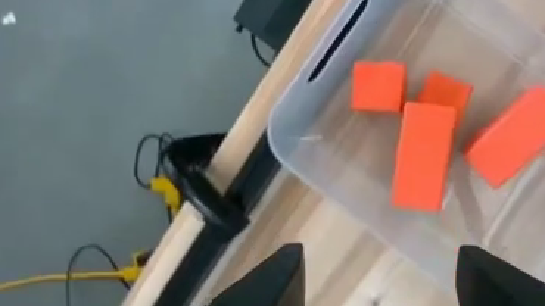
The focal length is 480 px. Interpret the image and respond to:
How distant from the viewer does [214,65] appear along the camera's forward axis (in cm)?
131.2

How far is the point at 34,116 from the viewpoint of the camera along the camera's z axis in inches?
59.84

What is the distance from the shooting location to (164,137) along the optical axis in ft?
4.521

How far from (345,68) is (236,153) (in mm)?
98

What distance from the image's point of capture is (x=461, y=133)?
300 millimetres

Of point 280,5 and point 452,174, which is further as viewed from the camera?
point 280,5

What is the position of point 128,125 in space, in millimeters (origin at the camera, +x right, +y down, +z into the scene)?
(-391, -72, 1414)

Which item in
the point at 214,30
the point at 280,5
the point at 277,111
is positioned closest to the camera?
the point at 277,111

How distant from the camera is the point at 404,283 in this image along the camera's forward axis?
1.049 feet

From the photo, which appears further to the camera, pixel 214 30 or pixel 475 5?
pixel 214 30

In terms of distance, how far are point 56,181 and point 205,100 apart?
538mm

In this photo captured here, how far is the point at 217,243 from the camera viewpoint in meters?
0.355

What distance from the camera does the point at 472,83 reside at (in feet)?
0.972

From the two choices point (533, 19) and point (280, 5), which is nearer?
point (533, 19)

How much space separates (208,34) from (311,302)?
1.072 m

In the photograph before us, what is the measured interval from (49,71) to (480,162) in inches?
57.04

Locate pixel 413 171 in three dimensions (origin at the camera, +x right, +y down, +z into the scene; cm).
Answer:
(8.8, 1.1, 29.1)

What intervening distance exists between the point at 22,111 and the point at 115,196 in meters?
0.380

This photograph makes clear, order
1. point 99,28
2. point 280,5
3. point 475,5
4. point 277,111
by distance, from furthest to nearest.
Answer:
point 99,28 > point 280,5 > point 475,5 > point 277,111

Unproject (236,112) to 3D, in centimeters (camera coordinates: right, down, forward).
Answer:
(-8.9, -10.4, 129.5)

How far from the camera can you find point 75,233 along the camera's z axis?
4.934ft

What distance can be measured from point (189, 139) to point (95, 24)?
1.187 metres

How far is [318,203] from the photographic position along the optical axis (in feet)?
1.106
